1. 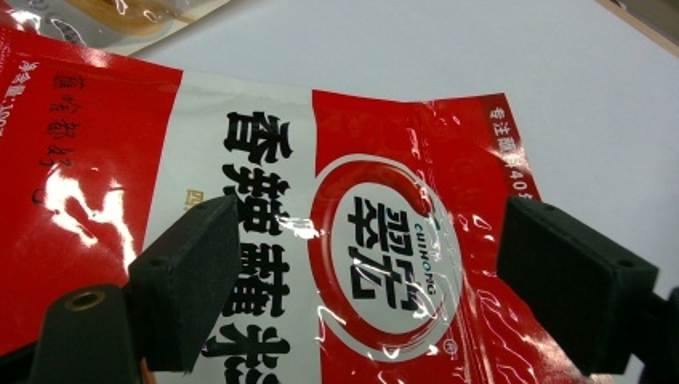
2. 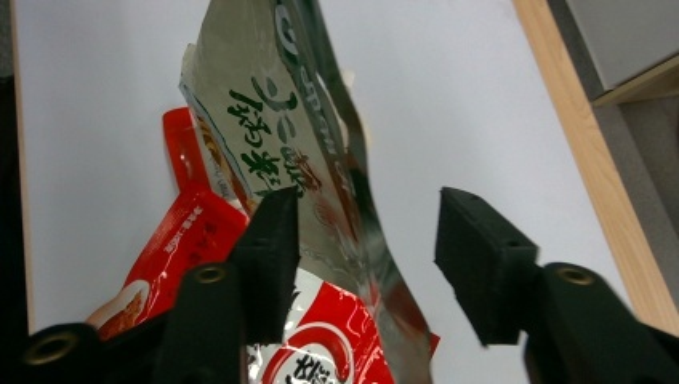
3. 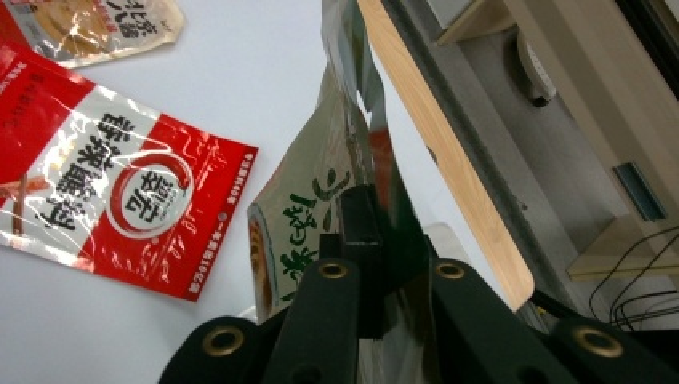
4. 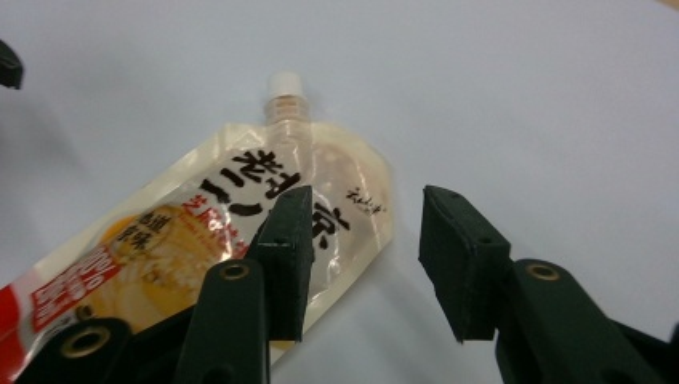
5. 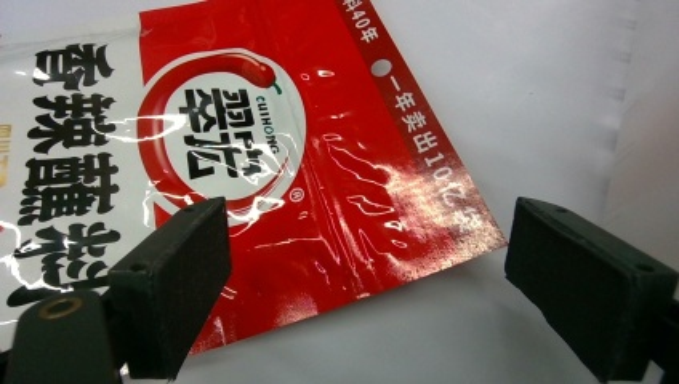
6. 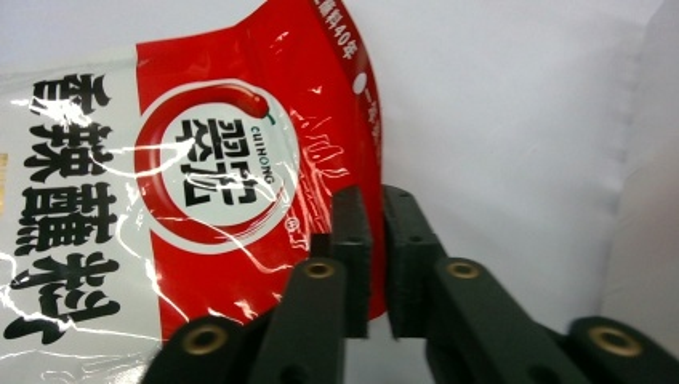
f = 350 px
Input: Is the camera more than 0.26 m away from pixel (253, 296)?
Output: nope
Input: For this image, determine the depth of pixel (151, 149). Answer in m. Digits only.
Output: 0.135
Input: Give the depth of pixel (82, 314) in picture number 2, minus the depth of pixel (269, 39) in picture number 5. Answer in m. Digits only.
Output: 0.072
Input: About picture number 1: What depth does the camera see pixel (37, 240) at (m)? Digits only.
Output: 0.096
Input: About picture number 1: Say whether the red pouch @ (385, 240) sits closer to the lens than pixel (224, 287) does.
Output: nope
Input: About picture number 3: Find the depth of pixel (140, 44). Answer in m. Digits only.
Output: 0.347
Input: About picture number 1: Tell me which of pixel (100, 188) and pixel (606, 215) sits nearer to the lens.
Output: pixel (100, 188)
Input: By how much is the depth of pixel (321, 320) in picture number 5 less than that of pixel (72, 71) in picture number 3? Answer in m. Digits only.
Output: 0.206
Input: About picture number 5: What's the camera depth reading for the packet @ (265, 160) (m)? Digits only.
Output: 0.125
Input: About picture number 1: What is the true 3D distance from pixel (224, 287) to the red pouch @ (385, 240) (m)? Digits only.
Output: 0.072
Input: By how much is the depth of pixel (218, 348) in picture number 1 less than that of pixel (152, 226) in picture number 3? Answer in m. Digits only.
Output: 0.200
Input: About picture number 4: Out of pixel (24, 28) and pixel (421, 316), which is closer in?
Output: pixel (421, 316)
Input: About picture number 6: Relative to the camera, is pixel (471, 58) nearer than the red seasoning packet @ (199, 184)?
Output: nope
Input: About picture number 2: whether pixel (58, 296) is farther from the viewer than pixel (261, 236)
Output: yep
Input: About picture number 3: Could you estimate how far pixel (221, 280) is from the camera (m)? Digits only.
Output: 0.316
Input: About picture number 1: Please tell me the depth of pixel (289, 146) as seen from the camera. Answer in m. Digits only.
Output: 0.144
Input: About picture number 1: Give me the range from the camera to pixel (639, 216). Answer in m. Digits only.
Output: 0.192
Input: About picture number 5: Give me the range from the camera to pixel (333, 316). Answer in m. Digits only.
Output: 0.104
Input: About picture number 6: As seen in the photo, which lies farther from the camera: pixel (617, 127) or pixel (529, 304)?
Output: pixel (617, 127)
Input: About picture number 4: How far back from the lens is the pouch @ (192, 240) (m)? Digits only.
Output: 0.127
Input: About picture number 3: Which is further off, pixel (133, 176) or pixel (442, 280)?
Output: pixel (133, 176)
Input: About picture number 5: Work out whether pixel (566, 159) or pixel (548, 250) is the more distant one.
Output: pixel (566, 159)
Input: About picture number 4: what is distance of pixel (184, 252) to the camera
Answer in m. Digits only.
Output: 0.125
